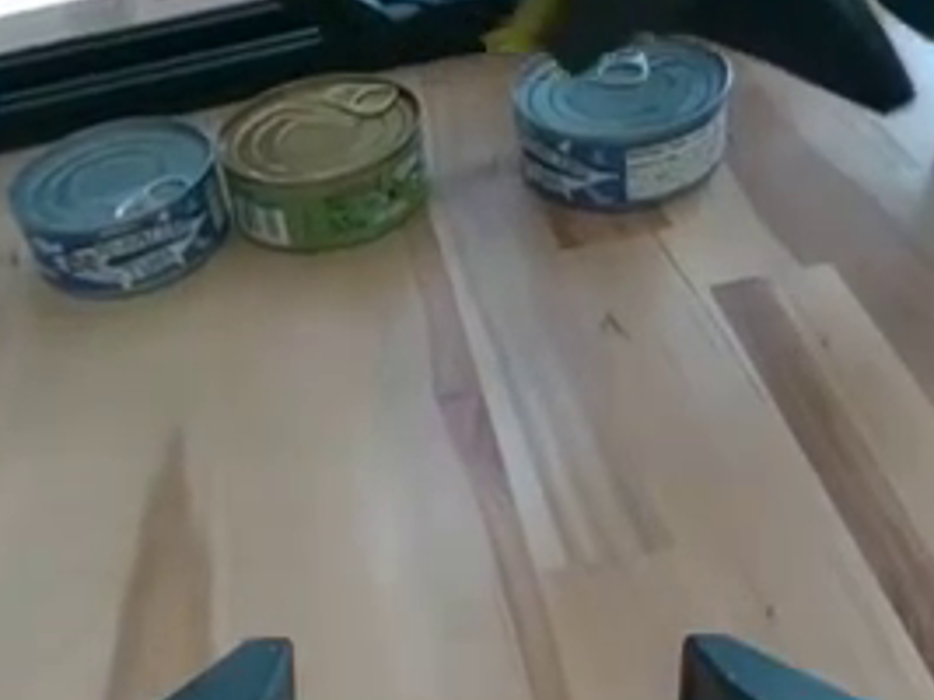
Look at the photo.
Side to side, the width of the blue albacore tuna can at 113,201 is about 77 mm.
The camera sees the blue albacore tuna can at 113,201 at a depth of 446 mm.
